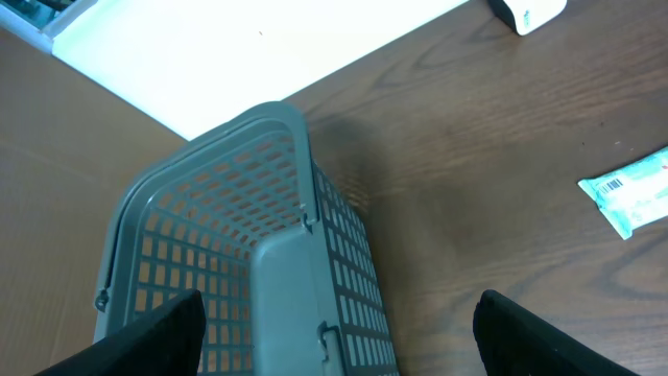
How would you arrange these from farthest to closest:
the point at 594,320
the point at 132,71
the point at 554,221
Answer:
the point at 132,71, the point at 554,221, the point at 594,320

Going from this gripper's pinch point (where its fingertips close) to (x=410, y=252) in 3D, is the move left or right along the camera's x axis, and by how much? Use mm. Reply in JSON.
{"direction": "right", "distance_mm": 117}

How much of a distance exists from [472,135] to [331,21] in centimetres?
35.8

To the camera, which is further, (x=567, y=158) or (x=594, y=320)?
(x=567, y=158)

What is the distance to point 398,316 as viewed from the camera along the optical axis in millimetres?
504

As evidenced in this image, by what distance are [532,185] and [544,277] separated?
13.0 centimetres

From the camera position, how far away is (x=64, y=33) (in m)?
0.628

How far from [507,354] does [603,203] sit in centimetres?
47.9

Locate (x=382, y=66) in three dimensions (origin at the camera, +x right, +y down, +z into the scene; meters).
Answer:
(0.096, -0.255, 0.706)

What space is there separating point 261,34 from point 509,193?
0.545 meters

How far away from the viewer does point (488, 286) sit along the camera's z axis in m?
0.467

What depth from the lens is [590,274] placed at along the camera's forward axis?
0.421m

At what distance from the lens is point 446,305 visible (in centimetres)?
48.2

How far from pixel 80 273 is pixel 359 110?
56.5 centimetres

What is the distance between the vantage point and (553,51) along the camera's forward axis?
21.64 inches

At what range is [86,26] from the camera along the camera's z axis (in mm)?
624

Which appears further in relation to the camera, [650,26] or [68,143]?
[68,143]

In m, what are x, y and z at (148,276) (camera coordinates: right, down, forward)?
(-0.244, 0.114, 0.438)

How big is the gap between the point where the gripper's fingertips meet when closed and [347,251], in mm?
295

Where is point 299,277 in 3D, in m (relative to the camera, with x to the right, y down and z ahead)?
(-0.064, 0.151, 0.578)

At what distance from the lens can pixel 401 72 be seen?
677 mm

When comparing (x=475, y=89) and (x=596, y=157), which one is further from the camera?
(x=475, y=89)

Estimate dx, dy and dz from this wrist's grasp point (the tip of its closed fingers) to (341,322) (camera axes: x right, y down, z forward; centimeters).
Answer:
(0.5, 7.5, 17.9)

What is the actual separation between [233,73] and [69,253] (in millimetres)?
457

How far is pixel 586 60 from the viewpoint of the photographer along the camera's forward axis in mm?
521

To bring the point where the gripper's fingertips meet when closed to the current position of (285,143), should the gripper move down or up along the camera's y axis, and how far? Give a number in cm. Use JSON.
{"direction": "up", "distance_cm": 8.9}

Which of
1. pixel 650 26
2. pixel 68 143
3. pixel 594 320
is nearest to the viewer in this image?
pixel 594 320
